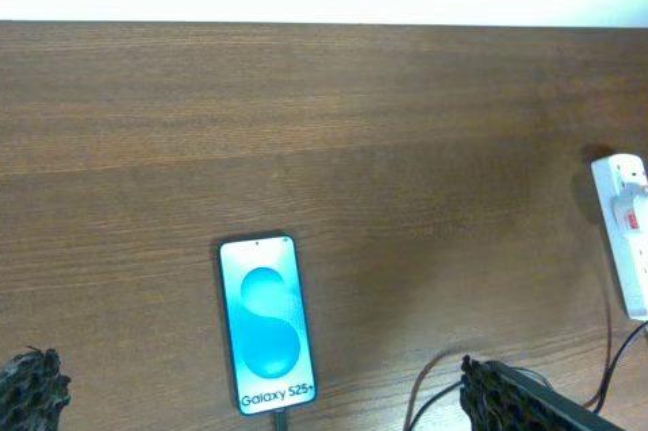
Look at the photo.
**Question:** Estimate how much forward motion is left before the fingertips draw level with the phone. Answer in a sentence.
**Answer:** Along the tool axis, the phone sits beyond the tool tip by 0.266 m.

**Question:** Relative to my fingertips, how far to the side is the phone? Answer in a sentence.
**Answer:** Taken left-right from the claw, the phone is located 0.008 m to the left.

